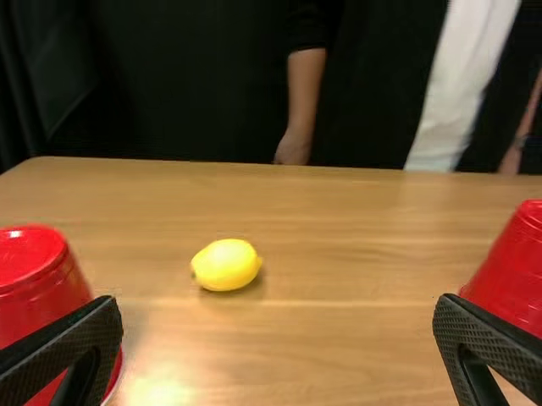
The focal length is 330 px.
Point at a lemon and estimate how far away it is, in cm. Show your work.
Pixel: (226, 266)
Edges: (199, 282), (253, 248)
Size in the image = sqrt((253 - 199)^2 + (282 - 248)^2) = 64 px
Actual size ≈ 6.0 cm
Depth = focal length * actual size / size in the image = 330 * 6.0 / 64 = 30.9 cm
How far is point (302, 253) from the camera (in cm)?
39.0
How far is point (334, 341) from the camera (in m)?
0.283
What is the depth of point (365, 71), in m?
0.606
